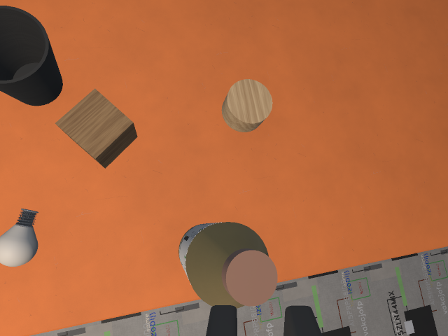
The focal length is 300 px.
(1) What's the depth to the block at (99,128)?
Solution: ~0.314m
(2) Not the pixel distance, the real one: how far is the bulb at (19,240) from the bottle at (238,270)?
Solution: ~0.246m
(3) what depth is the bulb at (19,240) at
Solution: ~0.299m
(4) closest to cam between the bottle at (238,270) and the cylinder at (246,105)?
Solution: The bottle
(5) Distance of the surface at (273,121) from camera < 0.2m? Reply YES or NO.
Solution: NO
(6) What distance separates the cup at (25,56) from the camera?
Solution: ~0.351m
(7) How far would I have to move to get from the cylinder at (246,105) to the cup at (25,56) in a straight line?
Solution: ~0.263m
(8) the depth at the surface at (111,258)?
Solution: ~0.343m
